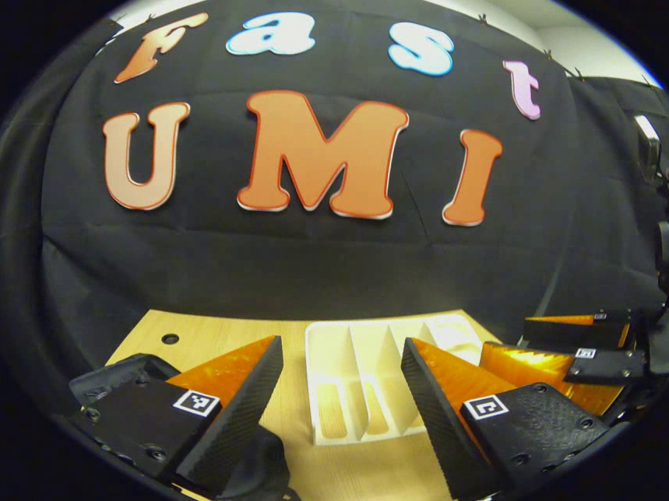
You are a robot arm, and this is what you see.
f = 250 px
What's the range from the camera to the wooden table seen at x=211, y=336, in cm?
Around 60 centimeters.
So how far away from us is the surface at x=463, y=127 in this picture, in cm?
It's roughly 49 centimeters from the lens.
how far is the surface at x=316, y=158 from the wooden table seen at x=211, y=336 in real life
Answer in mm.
Around 587 millimeters.
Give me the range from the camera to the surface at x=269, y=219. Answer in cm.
Looks like 54 centimeters.
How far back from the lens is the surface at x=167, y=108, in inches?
About 15 inches from the camera.
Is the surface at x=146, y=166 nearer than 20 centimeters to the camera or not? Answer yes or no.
No
